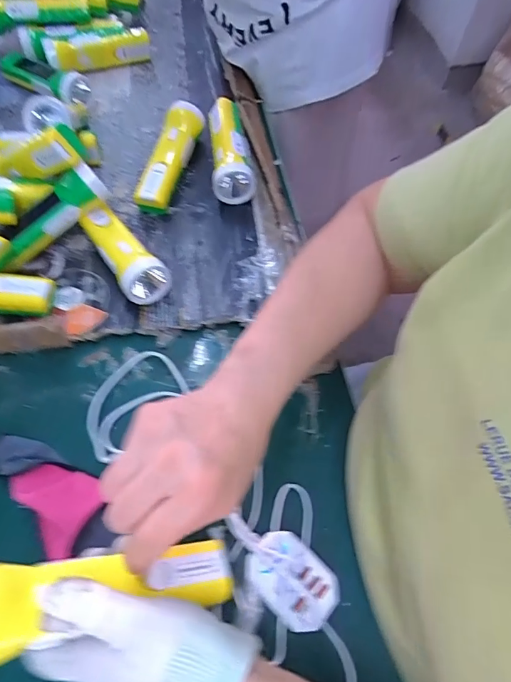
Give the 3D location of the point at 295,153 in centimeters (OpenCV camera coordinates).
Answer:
(14.8, -71.1, 160.6)

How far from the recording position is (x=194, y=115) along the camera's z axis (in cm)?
58.4

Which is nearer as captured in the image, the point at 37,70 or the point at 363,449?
the point at 363,449

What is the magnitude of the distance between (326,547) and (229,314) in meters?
0.260

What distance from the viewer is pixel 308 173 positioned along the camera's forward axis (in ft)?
5.682

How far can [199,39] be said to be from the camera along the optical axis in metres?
0.741

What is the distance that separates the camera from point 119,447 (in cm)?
41.7

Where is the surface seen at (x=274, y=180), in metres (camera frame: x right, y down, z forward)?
(0.023, -0.212, 0.560)

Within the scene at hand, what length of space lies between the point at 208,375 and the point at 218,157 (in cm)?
30.2

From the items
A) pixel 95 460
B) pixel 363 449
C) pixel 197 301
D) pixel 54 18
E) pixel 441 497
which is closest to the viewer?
pixel 441 497

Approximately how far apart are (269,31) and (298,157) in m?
1.091

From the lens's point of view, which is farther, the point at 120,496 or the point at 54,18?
the point at 54,18

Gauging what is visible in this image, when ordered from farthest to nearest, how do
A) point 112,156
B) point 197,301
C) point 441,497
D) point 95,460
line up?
point 112,156
point 197,301
point 95,460
point 441,497

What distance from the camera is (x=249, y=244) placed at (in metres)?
0.533

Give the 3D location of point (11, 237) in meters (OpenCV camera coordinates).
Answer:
(-0.287, -0.121, 0.486)

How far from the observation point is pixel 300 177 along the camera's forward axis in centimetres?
173.7

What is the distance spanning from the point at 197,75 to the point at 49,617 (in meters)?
0.757

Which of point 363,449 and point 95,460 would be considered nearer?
point 363,449

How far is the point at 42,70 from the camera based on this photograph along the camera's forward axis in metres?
0.656

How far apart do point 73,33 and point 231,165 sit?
40.2 centimetres

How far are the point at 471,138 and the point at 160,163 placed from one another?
14.97 inches

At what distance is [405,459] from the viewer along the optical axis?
0.288 meters

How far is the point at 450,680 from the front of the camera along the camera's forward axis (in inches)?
9.39
